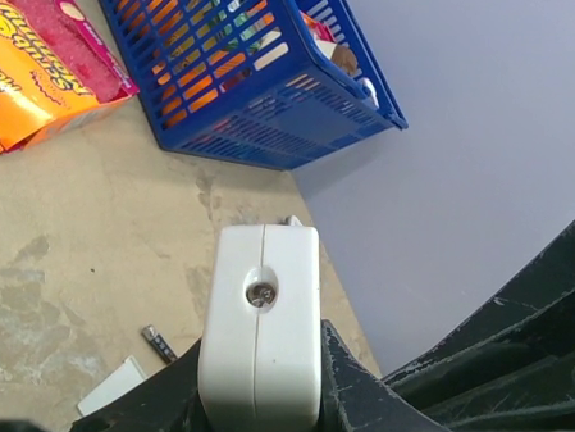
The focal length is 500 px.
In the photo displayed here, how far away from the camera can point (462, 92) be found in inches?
30.76

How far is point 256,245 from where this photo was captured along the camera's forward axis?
0.300ft

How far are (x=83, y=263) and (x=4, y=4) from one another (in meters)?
0.201

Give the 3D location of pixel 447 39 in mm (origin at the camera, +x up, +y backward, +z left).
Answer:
(278, -792, -253)

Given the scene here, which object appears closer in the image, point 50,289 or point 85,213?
point 50,289

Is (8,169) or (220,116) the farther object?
(220,116)

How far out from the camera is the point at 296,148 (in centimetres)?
71.2

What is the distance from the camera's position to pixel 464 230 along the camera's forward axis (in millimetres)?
778

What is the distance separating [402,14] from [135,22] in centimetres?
45.8

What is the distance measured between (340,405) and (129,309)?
35.4 cm

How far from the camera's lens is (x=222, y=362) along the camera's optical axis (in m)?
0.080

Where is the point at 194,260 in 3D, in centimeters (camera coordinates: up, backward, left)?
(-4.6, -50.9, 9.5)

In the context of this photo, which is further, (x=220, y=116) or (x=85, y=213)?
(x=220, y=116)

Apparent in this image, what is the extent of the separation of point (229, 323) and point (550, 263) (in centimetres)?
13.8

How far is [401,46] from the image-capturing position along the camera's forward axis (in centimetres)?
82.5

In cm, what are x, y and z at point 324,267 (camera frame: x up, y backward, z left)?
(-8.4, -80.5, -6.0)

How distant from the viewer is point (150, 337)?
405 millimetres

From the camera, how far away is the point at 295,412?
0.081 metres

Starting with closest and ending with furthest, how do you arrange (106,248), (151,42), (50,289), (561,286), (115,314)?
1. (561,286)
2. (50,289)
3. (115,314)
4. (106,248)
5. (151,42)

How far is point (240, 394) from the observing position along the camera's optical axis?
0.079m

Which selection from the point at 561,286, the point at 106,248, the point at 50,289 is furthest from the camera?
the point at 106,248

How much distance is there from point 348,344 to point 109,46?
1.678 feet

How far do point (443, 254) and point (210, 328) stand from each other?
75.7 cm
